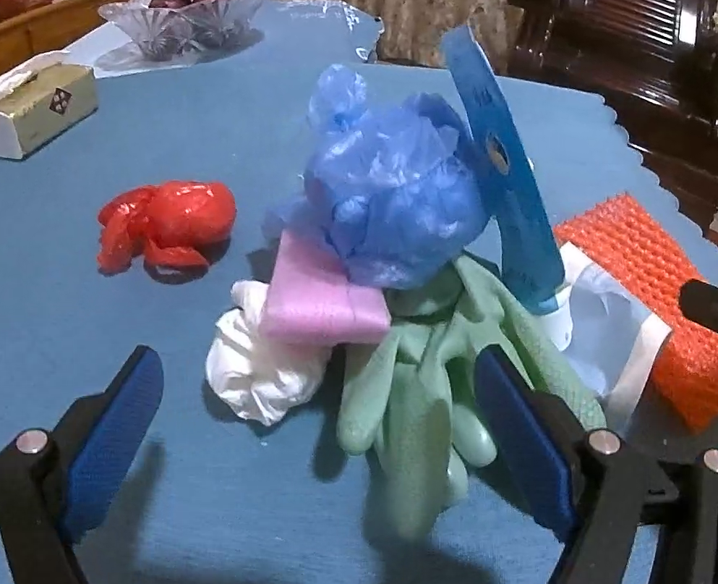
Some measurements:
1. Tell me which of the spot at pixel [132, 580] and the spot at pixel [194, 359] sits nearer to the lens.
the spot at pixel [132, 580]
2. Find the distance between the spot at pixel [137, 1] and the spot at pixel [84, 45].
0.220 m
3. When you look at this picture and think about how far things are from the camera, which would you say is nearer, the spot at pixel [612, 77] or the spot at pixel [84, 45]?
the spot at pixel [84, 45]
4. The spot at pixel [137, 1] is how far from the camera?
0.514 m
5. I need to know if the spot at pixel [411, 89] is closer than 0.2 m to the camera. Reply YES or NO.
NO
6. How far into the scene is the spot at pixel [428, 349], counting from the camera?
0.155 m
